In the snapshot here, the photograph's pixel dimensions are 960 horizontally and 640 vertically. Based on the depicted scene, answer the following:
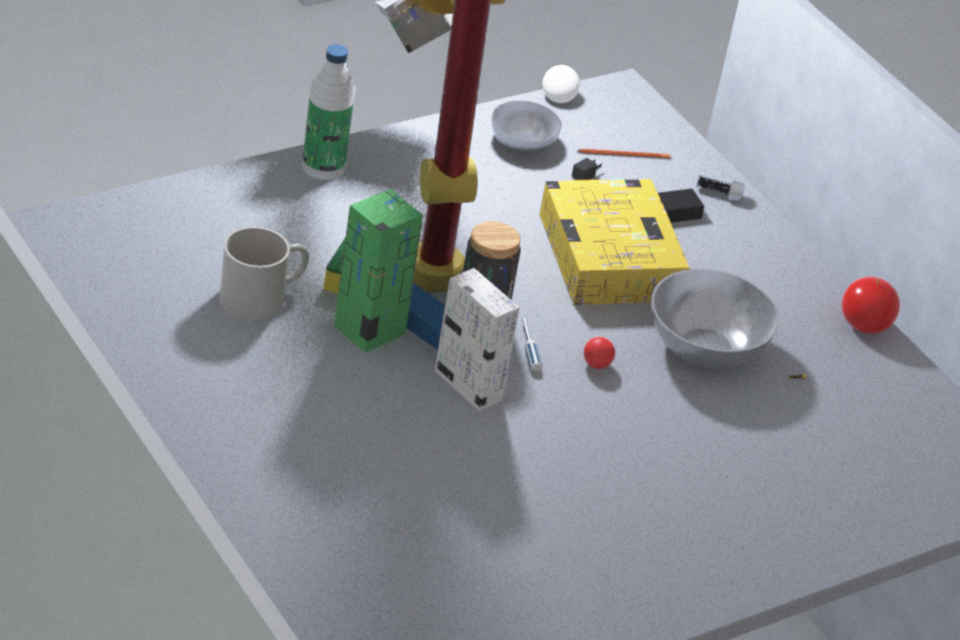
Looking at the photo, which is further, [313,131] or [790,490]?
[313,131]

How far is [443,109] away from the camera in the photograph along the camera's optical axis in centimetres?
329.2

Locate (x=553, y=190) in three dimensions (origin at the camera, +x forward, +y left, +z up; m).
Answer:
(3.562, -0.104, 0.184)

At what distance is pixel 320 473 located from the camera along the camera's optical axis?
3136 mm

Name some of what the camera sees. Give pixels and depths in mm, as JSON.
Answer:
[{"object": "box", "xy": [610, 239], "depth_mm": 3491}, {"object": "plug", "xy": [585, 169], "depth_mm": 3674}]

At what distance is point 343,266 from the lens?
329.3cm

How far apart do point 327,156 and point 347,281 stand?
342 millimetres

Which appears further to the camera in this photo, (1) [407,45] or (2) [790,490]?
(1) [407,45]

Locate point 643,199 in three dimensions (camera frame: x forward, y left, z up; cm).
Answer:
(357.5, -23.3, 17.1)

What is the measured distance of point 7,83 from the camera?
16.788 feet

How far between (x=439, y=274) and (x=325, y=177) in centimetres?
28.6

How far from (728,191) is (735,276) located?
0.901 ft

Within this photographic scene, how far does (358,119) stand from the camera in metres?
5.188

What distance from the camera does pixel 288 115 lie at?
5.165 meters

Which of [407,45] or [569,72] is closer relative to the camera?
[407,45]

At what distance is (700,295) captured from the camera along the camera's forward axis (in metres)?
3.468

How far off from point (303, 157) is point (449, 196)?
34.5 centimetres

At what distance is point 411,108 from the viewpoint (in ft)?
17.206
